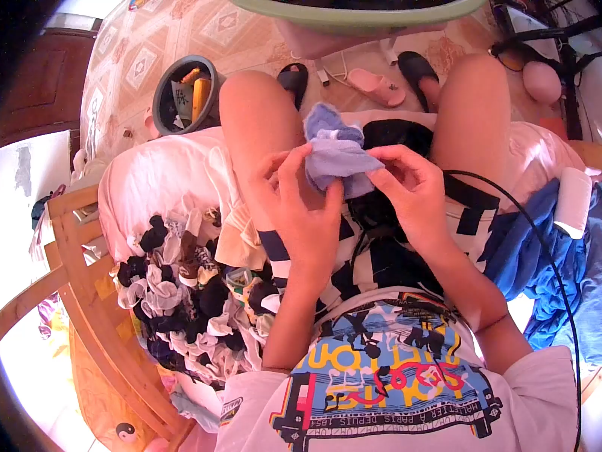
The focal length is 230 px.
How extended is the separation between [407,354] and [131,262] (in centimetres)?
80.5

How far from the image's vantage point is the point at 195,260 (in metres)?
0.499

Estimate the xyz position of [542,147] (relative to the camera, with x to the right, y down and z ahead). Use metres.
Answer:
(0.590, -0.211, 0.308)

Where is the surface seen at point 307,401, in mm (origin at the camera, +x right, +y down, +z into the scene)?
(0, 195, 205)

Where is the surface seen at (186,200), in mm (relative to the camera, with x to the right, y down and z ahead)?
(-294, -67, 540)

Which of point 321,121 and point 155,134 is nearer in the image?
point 321,121

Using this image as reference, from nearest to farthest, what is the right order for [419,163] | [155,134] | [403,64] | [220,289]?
[419,163]
[220,289]
[403,64]
[155,134]

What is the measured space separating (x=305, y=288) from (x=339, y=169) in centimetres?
15.0

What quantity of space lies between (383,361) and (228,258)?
38.6 centimetres

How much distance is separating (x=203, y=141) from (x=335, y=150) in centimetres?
44.1

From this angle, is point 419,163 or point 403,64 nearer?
point 419,163

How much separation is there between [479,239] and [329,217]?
0.858ft

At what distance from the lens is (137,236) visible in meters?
0.614

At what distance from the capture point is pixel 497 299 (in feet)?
0.804

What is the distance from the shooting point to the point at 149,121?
34.30 inches

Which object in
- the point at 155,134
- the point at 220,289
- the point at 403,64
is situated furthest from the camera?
the point at 155,134

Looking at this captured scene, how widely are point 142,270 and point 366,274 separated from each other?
2.181 ft

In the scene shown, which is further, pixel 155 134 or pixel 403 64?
pixel 155 134

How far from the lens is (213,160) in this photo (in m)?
0.502

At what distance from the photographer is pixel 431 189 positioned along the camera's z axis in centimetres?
20.8

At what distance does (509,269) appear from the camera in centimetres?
33.5

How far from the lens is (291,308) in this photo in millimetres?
306

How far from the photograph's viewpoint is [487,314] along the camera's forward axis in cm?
24.7
